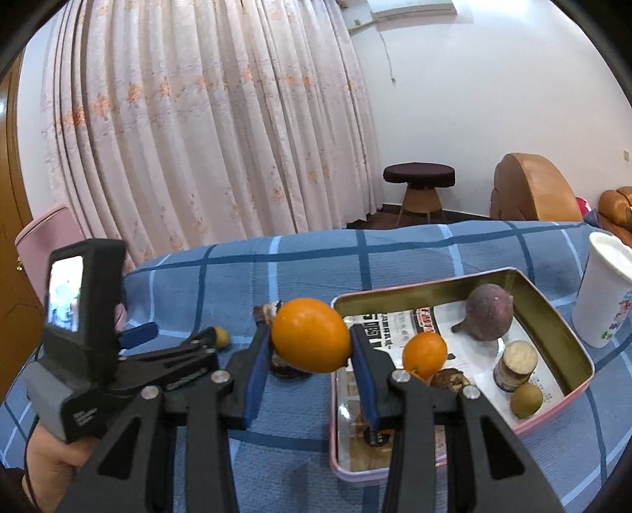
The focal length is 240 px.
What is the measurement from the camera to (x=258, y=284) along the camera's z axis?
281 millimetres

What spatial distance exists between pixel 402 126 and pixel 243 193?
1752 millimetres

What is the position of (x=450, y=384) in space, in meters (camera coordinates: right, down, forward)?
(0.090, 0.073, 0.122)

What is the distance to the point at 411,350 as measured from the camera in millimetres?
163

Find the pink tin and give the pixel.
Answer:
(553, 316)

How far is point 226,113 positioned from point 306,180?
69.1 centimetres

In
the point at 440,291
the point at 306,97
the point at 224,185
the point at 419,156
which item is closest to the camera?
the point at 440,291

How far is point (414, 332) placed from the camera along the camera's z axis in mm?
205

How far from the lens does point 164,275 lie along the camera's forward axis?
319mm

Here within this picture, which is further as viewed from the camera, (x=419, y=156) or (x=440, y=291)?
(x=419, y=156)

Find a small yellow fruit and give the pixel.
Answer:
[526,401]

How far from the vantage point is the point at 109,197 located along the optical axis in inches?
26.58

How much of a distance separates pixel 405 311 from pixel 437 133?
2.314 meters

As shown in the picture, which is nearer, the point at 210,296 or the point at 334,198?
the point at 210,296

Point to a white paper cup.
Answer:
[604, 292]

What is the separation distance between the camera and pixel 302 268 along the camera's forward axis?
0.273 meters

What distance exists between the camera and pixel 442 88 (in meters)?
1.457

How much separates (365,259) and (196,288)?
22.0cm

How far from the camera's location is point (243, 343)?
0.796ft

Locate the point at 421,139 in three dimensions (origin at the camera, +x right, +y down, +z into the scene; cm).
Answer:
(107.8, -125.7, 189.1)

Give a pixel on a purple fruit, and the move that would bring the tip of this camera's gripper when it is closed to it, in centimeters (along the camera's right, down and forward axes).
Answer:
(489, 318), offset (14.8, 0.3, 2.7)
